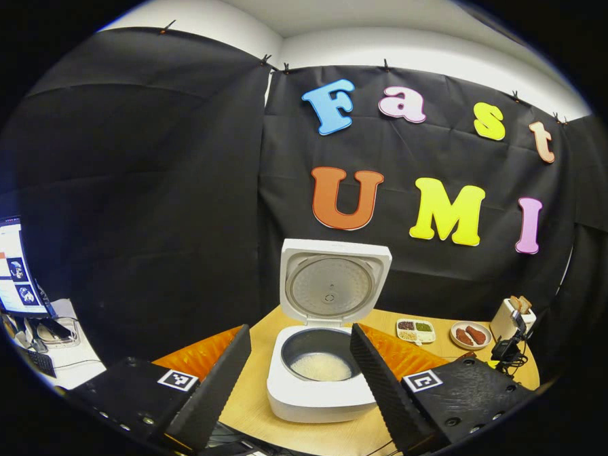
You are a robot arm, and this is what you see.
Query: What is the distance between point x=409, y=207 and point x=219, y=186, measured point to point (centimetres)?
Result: approx. 80.0 centimetres
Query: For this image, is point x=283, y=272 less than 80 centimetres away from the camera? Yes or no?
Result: yes
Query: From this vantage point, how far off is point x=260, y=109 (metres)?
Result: approx. 0.935 metres
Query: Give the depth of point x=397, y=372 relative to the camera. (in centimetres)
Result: approx. 7.3 centimetres
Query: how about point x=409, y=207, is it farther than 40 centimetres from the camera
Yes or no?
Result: yes
